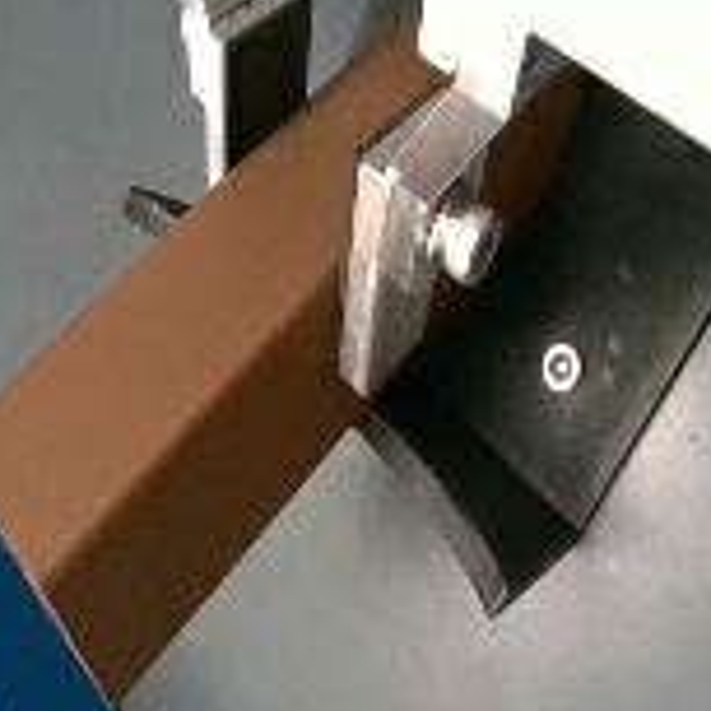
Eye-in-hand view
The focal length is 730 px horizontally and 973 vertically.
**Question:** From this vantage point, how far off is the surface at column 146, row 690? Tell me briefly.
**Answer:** 27.6 cm or so.

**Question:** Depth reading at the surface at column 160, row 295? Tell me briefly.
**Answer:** 13.2 cm from the camera.

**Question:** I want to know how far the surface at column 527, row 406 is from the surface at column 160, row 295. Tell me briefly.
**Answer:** Around 11.3 cm, point to point.

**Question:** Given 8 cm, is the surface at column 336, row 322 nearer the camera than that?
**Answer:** nope

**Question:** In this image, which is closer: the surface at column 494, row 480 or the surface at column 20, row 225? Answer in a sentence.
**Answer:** I'd say the surface at column 494, row 480.

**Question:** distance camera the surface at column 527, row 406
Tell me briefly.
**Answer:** Maybe 20.7 cm.

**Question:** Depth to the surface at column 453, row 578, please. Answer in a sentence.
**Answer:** It's 22.3 cm away.

